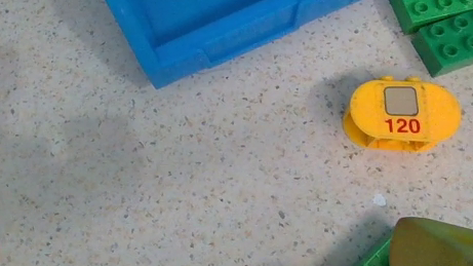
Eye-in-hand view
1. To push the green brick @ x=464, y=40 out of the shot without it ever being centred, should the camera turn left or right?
left
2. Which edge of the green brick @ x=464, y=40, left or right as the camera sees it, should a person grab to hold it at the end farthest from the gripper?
right
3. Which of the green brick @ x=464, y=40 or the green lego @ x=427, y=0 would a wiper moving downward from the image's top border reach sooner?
the green lego
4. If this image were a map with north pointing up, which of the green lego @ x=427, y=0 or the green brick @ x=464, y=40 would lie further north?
the green lego
